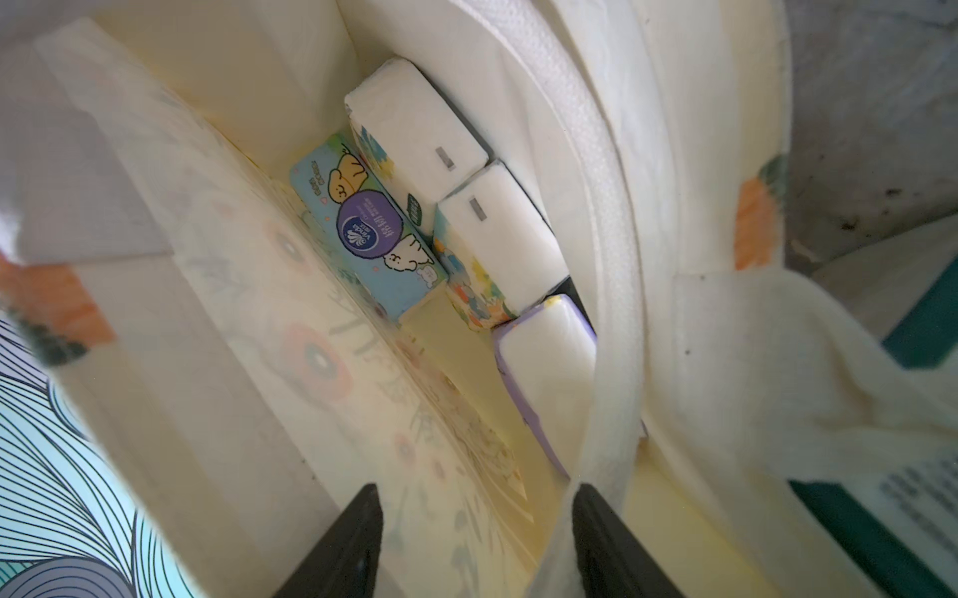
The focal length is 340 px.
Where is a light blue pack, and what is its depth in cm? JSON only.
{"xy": [360, 221], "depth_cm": 25.4}
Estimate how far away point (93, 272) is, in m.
0.077
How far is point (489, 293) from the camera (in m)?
0.215
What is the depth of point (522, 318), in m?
0.201
